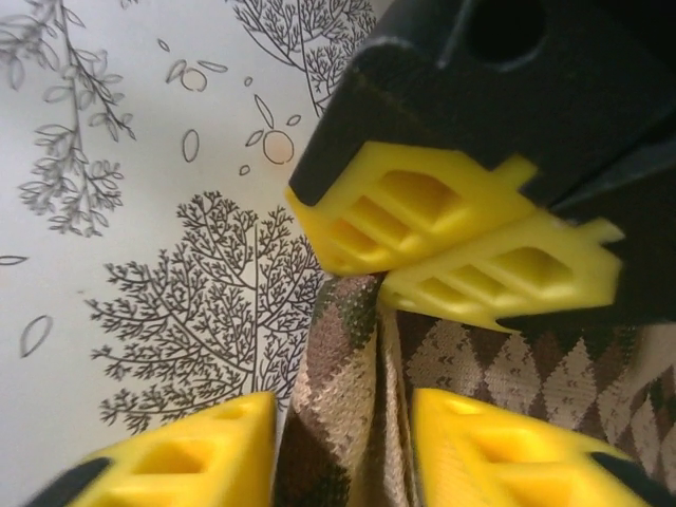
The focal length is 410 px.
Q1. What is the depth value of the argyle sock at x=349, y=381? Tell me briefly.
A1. From the viewpoint of this photo, the argyle sock at x=349, y=381 is 3.5 in away.

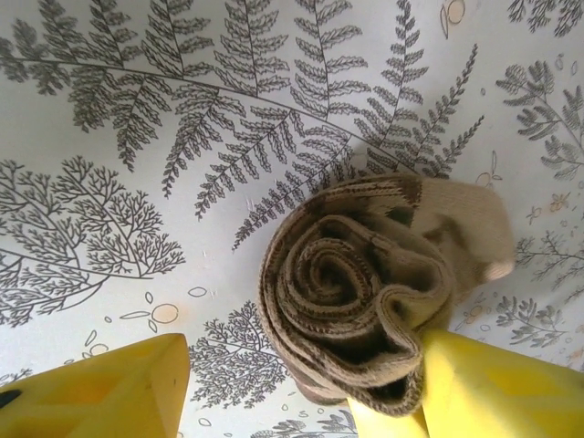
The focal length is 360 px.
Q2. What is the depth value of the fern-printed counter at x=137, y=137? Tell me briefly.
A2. From the viewpoint of this photo, the fern-printed counter at x=137, y=137 is 3.9 in away.

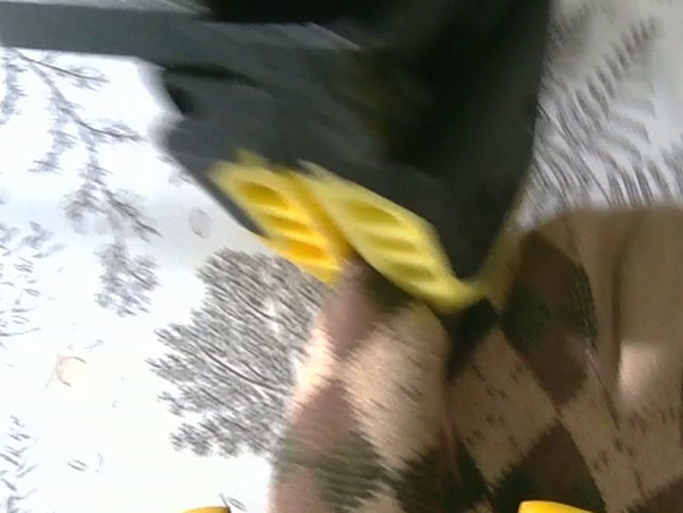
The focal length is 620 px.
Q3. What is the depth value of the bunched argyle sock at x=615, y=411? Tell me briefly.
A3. From the viewpoint of this photo, the bunched argyle sock at x=615, y=411 is 5.3 in away.

